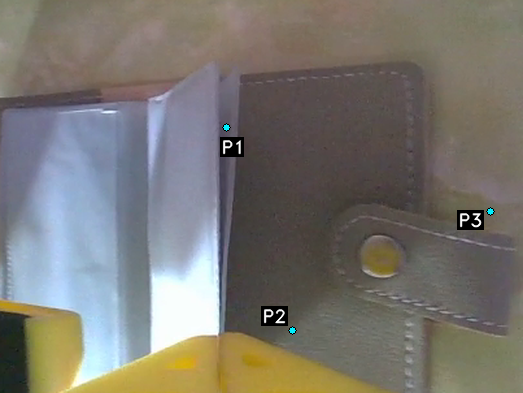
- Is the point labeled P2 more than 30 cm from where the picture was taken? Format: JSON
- {"value": false}
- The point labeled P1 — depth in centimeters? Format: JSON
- {"value_cm": 13.9}
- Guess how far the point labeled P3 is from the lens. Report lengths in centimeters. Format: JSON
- {"value_cm": 12.1}
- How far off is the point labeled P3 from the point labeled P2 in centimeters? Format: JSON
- {"value_cm": 5.7}
